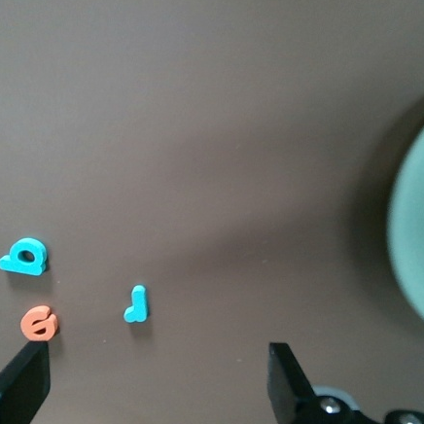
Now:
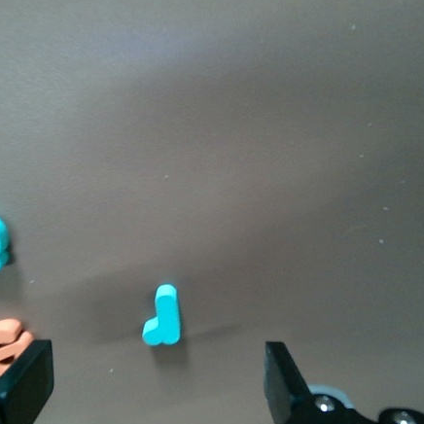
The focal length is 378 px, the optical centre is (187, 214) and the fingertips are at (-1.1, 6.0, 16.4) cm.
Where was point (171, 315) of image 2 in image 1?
[141, 304]
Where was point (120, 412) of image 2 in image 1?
[108, 369]
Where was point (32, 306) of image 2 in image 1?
[57, 297]
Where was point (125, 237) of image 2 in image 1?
[117, 255]
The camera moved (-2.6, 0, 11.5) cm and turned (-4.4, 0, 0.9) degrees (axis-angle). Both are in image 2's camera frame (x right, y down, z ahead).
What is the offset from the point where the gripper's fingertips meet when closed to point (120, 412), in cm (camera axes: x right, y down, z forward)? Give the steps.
Same point in image 1: (108, 369)
Lens distortion: small
Corrected for the turn = (108, 369) rotated by (4.4, 0, -0.9) degrees = (112, 337)
Disparity in y = 337 - 412 = -75 px
Pixels from centre = 337 - 214 = 123 px
Depth = (focal length · move down - pixels from centre · move ahead) / disparity = (378 · 0 - 123 · 11.5) / (-75) = (0 - 1414.5) / (-75) = -1414.5 / (-75) = 18.9 cm
Right of the camera ≈ -3.4 cm
Down from the camera ≈ 10.1 cm
From the fingertips = (right, down, depth) - fingertips = (-3.4, 10.1, 18.9) - (-1.1, 6.0, 16.4) = (-2.3, 4.1, 2.5) cm
Between the fingers? no
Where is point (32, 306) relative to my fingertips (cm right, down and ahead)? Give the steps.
Same point in image 1: (57, 297)
Lens distortion: small
Corrected for the turn = (57, 297) rotated by (4.4, 0, -0.9) degrees = (60, 269)
Disparity in y = 269 - 306 = -37 px
Pixels from centre = 269 - 214 = 55 px
Depth = (focal length · move down - pixels from centre · move ahead) / disparity = (378 · 0 - 55 · 11.5) / (-37) = (0 - 632.5) / (-37) = -632.5 / (-37) = 17.1 cm
Right of the camera = (x - centre x) · depth / focal length = (32 - 187) · 17.1 / 378 = -7.0 cm
Down from the camera = (y - centre y) · depth / focal length = (306 - 214) · 17.1 / 378 = 4.2 cm
From the fingertips = (right, down, depth) - fingertips = (-7.0, 4.2, 17.1) - (-1.1, 6.0, 16.4) = (-5.9, -1.8, 0.7) cm
Between the fingers? no
